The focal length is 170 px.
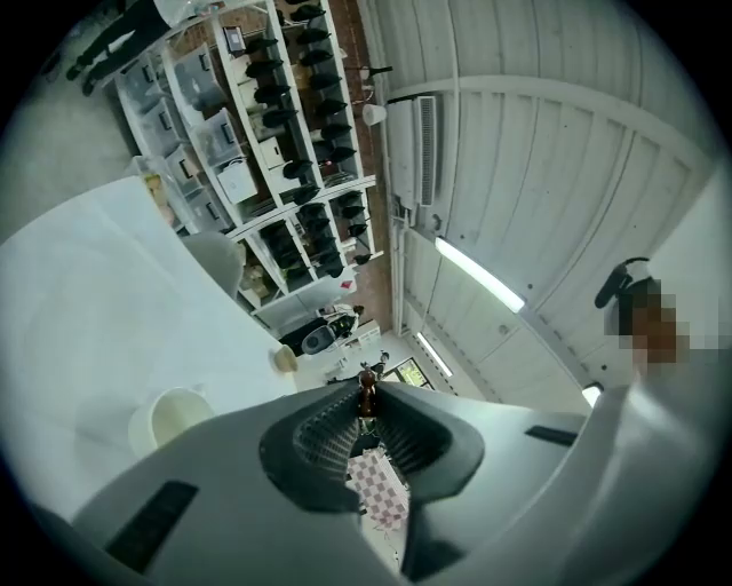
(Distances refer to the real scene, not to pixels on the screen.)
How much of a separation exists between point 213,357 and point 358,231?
2.035m

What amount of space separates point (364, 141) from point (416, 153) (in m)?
0.793

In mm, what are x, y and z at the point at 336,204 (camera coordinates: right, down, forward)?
(-329, -1048, 1824)

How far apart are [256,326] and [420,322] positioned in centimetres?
447.8

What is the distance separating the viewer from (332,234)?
6.508ft

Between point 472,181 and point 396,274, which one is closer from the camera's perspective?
point 472,181

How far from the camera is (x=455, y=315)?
3105mm

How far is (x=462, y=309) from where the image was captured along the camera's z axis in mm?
2846

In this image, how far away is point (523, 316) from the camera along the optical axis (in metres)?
1.552

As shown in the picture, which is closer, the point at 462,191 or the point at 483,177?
the point at 483,177

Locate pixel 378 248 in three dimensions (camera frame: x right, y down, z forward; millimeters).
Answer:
(251, -966, 3462)

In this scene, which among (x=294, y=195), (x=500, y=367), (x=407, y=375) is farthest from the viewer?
(x=407, y=375)

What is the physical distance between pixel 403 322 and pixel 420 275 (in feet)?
7.205

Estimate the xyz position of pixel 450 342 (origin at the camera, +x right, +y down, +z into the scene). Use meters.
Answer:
(1.897, 1.053, 3.604)

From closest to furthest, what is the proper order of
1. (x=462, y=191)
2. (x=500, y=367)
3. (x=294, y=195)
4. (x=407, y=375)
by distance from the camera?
(x=294, y=195), (x=462, y=191), (x=500, y=367), (x=407, y=375)

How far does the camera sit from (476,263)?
1690 millimetres

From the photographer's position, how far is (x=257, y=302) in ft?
7.385

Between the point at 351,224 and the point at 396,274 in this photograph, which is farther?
the point at 396,274

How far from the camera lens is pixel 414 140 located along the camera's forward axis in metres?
1.648

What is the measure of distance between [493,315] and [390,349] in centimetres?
376.2

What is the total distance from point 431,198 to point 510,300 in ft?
5.247

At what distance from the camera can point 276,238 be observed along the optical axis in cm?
169.6

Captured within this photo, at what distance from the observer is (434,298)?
11.808 feet
